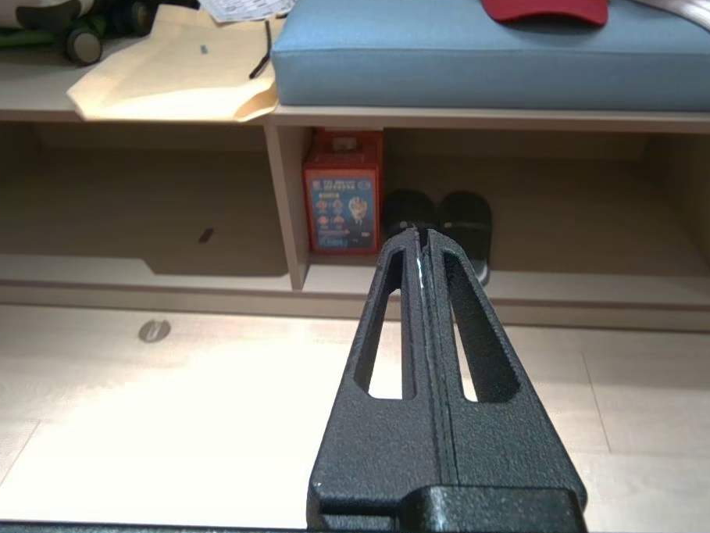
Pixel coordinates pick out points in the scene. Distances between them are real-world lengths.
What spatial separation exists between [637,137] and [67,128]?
1.425m

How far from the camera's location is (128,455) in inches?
31.66

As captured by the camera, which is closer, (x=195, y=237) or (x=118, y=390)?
(x=118, y=390)

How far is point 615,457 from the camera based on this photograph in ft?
2.507

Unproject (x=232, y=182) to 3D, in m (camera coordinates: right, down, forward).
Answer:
(-0.290, -0.201, 1.224)

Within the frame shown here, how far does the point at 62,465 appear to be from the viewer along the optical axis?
2.613ft

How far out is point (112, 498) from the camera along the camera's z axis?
755mm

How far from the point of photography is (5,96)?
2.591 feet

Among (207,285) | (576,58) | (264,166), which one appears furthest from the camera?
(264,166)

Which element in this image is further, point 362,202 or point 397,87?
point 362,202

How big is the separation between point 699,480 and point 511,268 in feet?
1.489

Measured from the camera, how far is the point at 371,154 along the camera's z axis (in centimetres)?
93.7

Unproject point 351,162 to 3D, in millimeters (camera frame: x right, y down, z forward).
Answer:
(-6, -187, 915)

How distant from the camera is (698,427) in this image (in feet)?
2.595

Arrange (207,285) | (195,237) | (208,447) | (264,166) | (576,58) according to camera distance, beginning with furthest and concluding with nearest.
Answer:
(264,166) > (195,237) > (207,285) > (208,447) > (576,58)

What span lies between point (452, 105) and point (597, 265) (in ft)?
1.593

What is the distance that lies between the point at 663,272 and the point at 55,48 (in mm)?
1200

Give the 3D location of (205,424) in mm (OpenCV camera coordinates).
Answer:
(-243, 259, 840)

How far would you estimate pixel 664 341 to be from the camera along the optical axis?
0.921 metres

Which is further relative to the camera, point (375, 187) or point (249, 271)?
point (249, 271)

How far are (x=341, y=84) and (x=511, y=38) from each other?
0.768 feet

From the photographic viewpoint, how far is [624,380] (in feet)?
2.834

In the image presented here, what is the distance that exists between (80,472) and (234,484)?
0.790 feet
